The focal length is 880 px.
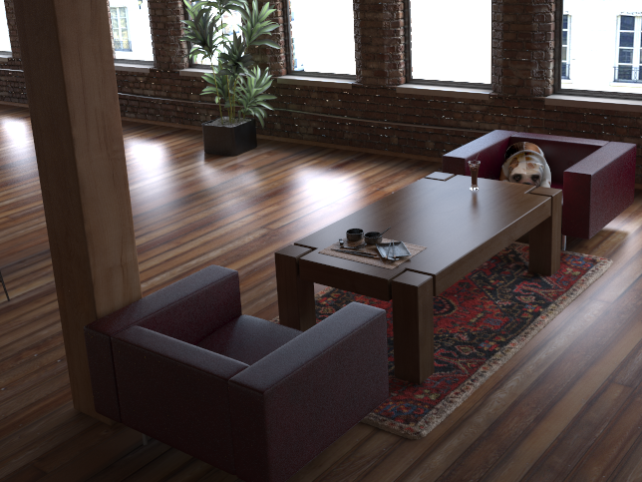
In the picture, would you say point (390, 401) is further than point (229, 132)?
No

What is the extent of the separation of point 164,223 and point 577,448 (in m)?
4.05

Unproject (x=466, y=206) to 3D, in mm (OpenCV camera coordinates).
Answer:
(874, -214, 5406)

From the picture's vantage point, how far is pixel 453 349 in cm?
484

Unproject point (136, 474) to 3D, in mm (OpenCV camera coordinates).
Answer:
(-817, 1026, 3924)

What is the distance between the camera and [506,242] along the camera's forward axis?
16.6 feet

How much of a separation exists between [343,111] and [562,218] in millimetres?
3399

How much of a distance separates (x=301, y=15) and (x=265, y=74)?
0.71m

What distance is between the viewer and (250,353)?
417cm

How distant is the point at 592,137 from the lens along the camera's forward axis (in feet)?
24.3

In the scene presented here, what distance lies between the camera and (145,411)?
3.87 meters

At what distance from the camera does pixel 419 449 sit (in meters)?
4.02

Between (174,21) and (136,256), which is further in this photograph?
(174,21)

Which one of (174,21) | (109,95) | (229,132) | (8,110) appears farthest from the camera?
(8,110)

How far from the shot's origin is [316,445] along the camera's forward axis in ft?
12.2

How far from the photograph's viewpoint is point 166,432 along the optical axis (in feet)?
12.5

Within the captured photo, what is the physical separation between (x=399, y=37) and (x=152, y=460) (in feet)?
17.6

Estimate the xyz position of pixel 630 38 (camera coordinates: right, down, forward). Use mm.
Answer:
(2466, -1619, 7124)

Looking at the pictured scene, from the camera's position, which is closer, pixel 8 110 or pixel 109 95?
pixel 109 95

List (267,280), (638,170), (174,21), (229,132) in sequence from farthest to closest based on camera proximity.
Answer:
(174,21)
(229,132)
(638,170)
(267,280)

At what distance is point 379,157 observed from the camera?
339 inches

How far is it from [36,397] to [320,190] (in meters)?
3.69

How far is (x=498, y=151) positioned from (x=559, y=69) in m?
1.38
